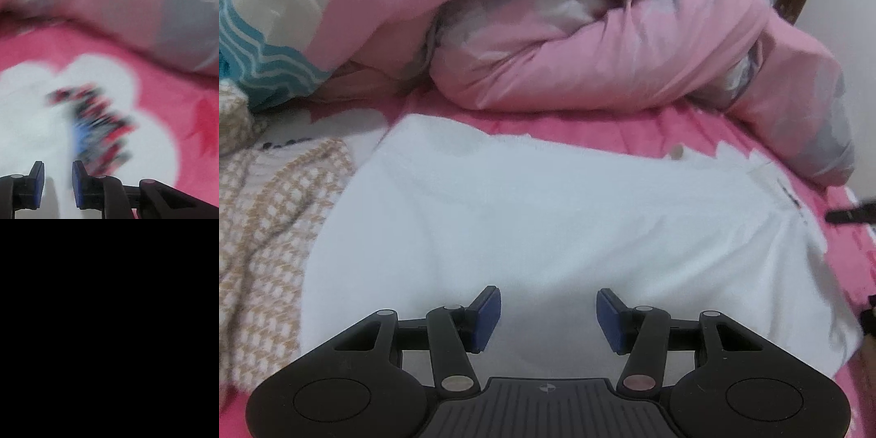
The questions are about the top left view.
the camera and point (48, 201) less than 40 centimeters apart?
Yes.
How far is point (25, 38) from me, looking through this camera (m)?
The depth is 0.29 meters.
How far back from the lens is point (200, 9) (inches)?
The depth is 8 inches.
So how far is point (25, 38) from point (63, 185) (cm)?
I'd say 21 centimeters.
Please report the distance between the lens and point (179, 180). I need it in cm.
Close to 21 centimeters.
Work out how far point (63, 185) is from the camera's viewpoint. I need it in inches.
It's roughly 7 inches from the lens.
